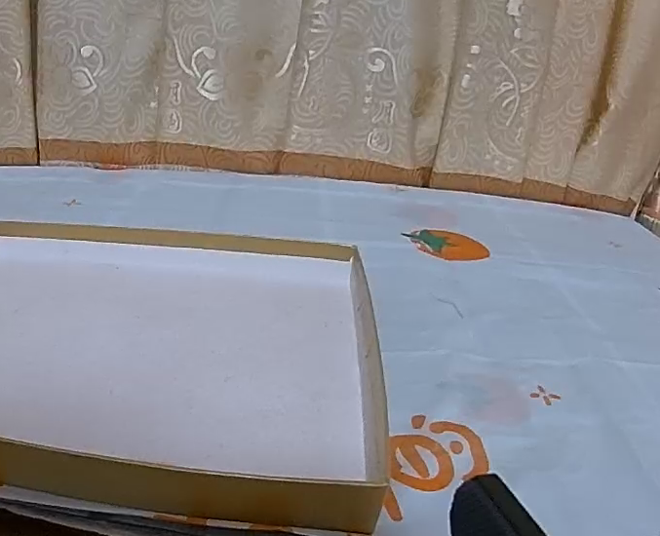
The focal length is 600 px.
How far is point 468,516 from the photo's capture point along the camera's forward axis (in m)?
0.106

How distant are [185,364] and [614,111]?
25.25 inches

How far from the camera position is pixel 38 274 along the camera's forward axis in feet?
1.380

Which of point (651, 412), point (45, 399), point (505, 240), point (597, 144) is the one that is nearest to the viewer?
point (45, 399)

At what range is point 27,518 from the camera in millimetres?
214

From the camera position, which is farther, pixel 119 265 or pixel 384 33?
pixel 384 33

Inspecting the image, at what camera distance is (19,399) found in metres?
0.283

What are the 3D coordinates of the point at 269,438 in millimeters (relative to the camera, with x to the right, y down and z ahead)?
(-28, 84, 287)

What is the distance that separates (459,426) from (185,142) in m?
0.541

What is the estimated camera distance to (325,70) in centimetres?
69.4

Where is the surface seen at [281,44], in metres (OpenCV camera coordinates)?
(-0.050, -0.269, 0.688)

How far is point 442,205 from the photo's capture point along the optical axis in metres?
0.696

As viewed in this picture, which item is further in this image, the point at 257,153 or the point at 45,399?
the point at 257,153

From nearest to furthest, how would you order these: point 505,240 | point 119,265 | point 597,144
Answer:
1. point 119,265
2. point 505,240
3. point 597,144

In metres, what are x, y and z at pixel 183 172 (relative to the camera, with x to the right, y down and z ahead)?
(-0.181, -0.121, 0.733)

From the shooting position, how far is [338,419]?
0.308 metres

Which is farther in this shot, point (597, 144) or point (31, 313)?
point (597, 144)

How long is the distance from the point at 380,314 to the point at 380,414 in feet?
0.483

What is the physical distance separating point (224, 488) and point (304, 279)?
9.96 inches

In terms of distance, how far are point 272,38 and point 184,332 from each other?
17.59 inches

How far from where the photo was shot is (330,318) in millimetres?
410

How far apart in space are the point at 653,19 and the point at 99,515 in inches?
31.41

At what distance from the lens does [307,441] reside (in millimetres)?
288
